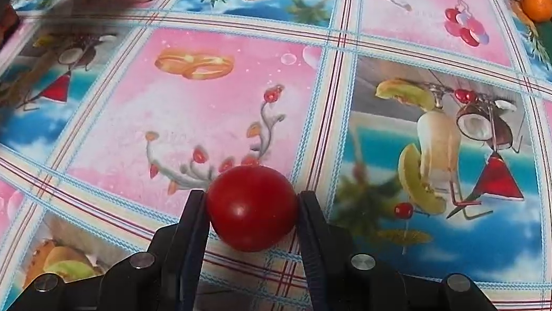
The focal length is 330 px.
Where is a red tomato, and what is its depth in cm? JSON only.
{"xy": [252, 204], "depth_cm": 9.8}
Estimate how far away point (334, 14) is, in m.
0.221
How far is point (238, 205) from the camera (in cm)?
9.9
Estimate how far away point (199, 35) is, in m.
0.220
